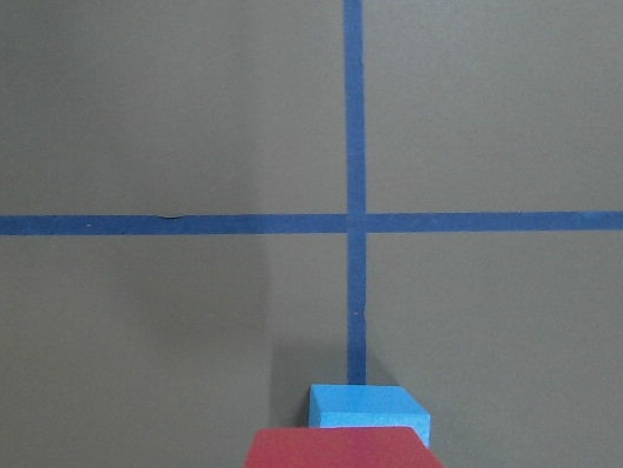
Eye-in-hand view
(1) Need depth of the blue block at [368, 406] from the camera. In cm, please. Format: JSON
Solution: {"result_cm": 24.6}
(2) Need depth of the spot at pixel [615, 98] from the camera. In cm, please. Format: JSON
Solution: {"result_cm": 29.7}
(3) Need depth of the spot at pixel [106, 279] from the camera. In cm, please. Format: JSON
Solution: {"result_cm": 27.6}
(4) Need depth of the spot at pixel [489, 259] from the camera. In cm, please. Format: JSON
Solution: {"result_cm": 29.1}
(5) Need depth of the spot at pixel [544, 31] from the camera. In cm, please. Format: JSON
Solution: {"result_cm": 29.5}
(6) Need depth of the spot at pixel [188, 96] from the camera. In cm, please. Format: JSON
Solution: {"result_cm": 28.0}
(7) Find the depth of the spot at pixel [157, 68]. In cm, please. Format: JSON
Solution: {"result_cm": 27.9}
